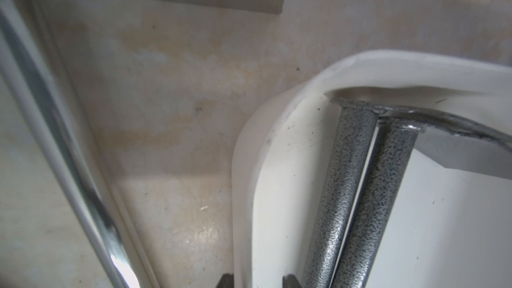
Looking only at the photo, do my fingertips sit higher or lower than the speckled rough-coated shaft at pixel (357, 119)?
lower
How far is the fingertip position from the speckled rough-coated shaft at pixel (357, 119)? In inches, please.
4.2in
